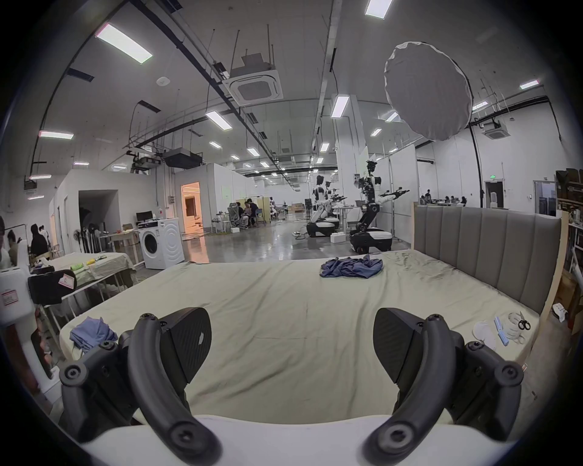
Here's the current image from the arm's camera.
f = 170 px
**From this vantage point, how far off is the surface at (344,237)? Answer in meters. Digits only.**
3.62

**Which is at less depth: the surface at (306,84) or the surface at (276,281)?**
surface at (276,281)

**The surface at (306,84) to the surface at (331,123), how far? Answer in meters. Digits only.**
2.14

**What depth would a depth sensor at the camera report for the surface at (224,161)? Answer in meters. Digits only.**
7.70

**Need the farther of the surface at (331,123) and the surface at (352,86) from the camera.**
surface at (331,123)

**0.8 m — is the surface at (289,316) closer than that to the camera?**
Yes

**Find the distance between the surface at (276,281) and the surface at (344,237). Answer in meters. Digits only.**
3.01

